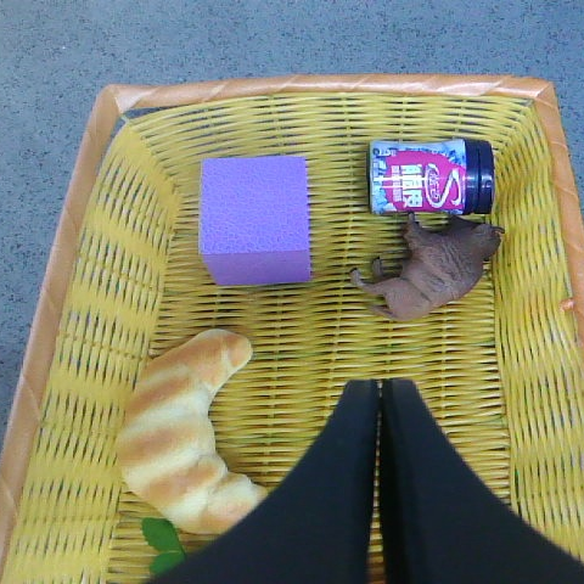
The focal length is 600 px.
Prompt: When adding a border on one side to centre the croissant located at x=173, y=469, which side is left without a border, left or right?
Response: right

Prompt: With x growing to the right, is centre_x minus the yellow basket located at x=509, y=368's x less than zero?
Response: yes

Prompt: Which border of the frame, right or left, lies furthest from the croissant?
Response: right

